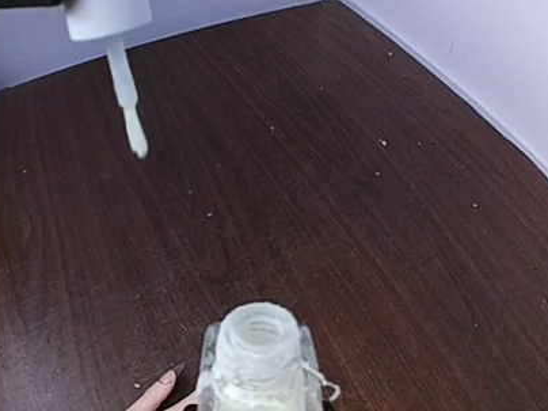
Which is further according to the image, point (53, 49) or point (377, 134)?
point (53, 49)

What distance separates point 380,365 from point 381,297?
6.9 centimetres

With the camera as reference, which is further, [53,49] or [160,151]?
[53,49]

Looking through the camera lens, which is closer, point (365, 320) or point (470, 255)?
point (365, 320)

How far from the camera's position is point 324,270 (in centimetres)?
44.9

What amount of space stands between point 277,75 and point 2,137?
0.40 meters

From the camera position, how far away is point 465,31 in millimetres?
615

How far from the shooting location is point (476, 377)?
38.0cm

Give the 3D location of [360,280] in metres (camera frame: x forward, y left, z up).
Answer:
(0.443, -0.084, -0.073)

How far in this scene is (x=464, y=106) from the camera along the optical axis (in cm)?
62.2

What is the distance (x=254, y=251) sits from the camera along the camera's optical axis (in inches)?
18.06

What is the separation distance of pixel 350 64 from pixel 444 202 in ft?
0.92

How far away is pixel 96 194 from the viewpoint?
1.621 feet

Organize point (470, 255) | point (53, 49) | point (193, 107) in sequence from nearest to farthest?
1. point (470, 255)
2. point (193, 107)
3. point (53, 49)

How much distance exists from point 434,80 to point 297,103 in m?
0.23

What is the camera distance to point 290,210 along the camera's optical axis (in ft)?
1.62

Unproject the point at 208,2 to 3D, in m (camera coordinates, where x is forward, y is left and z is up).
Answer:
(0.746, 0.113, 0.355)

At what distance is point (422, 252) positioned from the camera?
46.4 centimetres

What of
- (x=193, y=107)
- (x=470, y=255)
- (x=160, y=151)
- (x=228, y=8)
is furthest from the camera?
(x=228, y=8)

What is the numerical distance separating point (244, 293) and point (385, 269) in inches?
5.60

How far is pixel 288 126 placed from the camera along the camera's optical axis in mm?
575

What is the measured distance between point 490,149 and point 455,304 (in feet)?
0.81

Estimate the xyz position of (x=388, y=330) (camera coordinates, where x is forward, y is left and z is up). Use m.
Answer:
(0.410, -0.107, -0.116)
